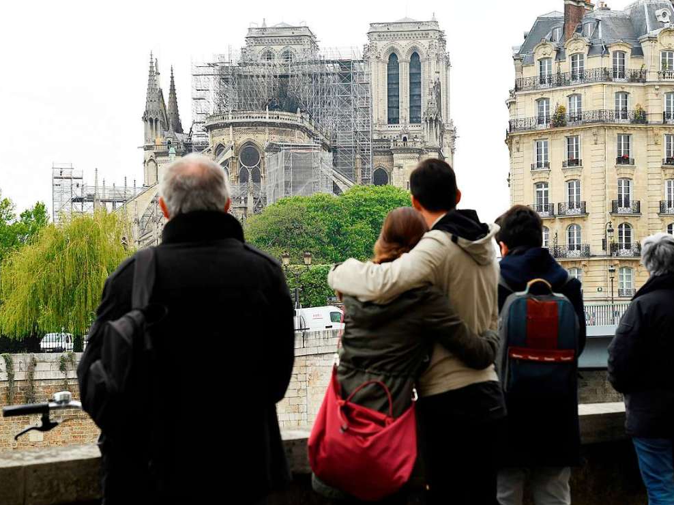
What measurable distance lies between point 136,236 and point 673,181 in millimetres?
39562

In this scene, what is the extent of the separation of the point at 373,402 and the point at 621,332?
1.82m

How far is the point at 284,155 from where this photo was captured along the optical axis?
7322 centimetres

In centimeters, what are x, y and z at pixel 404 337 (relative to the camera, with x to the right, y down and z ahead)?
(25, 32, 387)

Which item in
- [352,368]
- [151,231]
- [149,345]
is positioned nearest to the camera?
[149,345]

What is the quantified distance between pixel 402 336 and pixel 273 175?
232 feet

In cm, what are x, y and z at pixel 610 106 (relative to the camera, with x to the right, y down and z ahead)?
(1102, -587, 4118)

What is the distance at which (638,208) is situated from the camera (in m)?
40.7

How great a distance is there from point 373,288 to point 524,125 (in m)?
39.5

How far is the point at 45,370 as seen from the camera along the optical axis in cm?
2436

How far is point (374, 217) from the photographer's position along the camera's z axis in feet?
205

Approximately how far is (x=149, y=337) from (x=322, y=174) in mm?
70906

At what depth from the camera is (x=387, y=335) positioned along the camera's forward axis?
152 inches

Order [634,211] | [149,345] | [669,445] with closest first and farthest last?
[149,345]
[669,445]
[634,211]

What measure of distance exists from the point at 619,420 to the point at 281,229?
52.6 metres

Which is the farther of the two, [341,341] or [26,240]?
[26,240]

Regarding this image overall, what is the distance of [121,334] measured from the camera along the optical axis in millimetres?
3131

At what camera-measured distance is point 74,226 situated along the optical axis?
3303cm

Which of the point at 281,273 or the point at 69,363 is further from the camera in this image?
the point at 69,363

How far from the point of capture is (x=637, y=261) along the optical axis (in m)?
40.1

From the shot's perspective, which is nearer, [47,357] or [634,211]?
[47,357]

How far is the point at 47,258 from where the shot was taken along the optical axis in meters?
32.2

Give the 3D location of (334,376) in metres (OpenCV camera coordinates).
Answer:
(-0.01, 0.48, 3.99)
